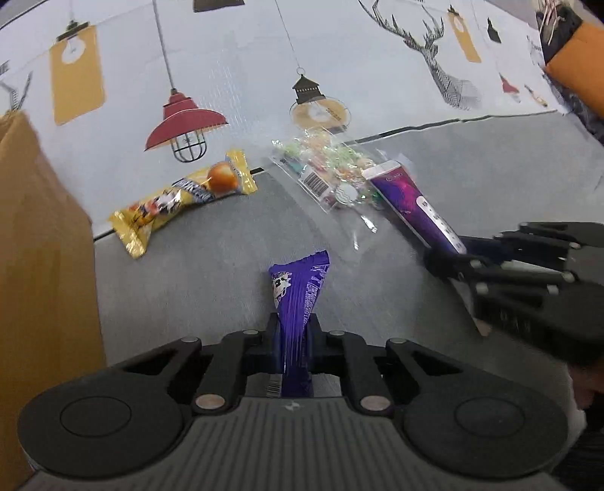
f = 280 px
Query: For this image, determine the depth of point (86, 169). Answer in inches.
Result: 7.8
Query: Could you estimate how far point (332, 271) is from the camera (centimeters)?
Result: 19.0
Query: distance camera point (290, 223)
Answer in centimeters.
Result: 20.9
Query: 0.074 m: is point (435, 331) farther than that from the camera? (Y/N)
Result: Y
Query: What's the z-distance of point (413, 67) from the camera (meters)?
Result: 0.300
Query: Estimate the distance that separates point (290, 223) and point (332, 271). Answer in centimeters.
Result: 4.9
